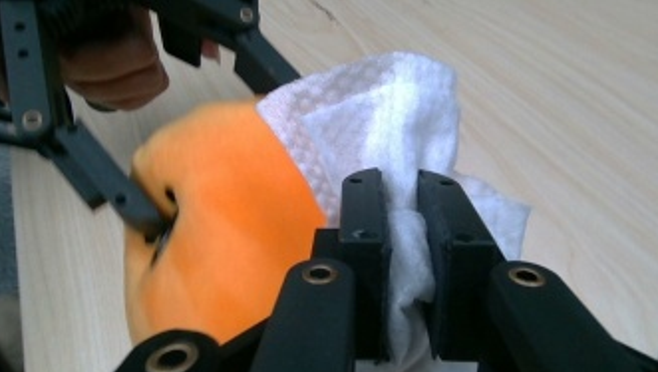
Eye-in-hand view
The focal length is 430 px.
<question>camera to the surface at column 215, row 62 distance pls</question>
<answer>34.7 centimetres</answer>
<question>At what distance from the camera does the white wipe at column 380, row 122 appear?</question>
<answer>12.3 centimetres</answer>
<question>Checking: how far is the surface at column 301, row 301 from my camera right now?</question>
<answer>6.4 centimetres</answer>
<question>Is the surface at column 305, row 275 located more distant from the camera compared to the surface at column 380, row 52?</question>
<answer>no</answer>
